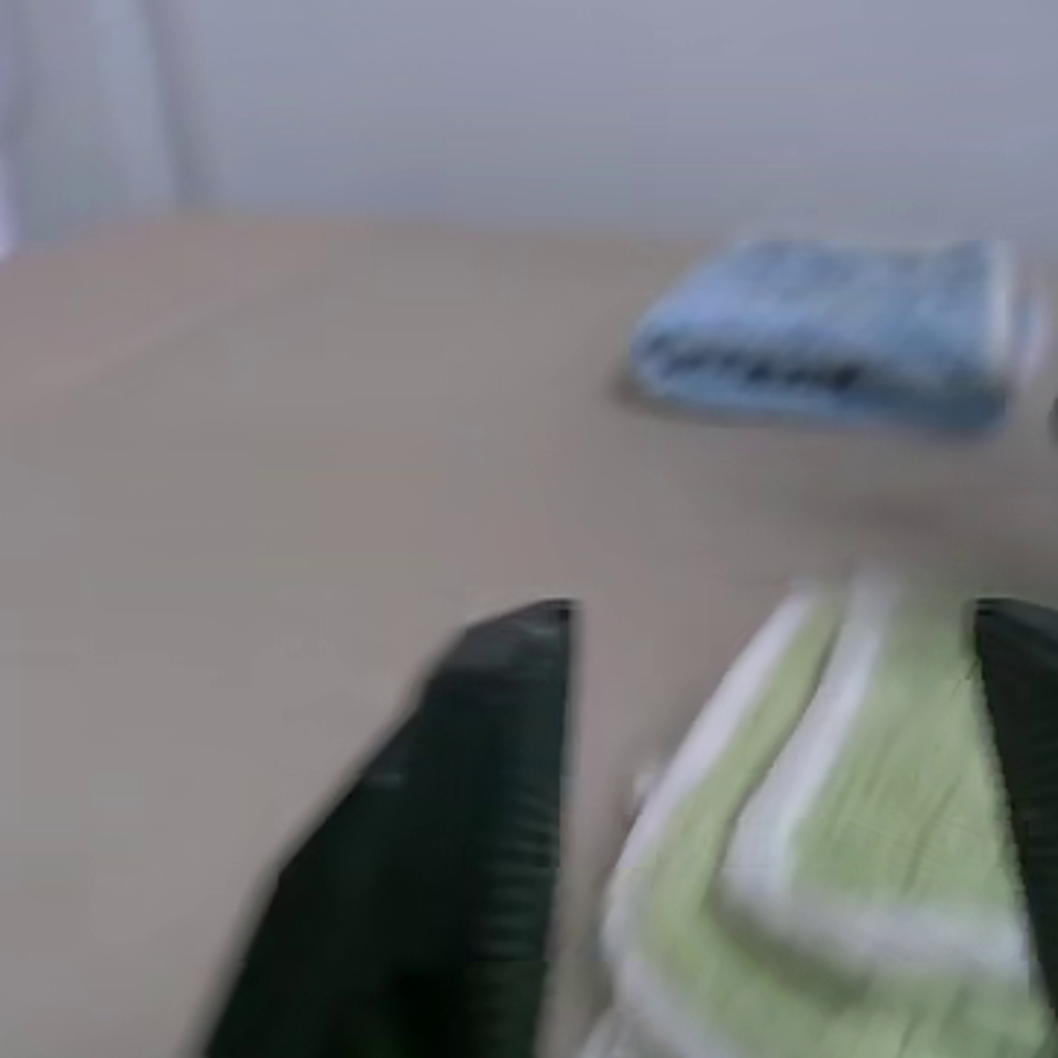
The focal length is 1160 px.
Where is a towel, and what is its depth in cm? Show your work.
Location: (792, 332)
Edges: (637, 332), (1041, 338)
Span in the image = √((1041 − 637)² + (338 − 332)²) = 404 px
Physical span ≈ 15.8 cm
Depth = focal length × physical span / span in the image = 1160 × 15.8 / 404 = 45.4 cm
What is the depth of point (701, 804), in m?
0.244
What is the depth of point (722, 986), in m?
0.202
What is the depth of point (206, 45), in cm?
78.3
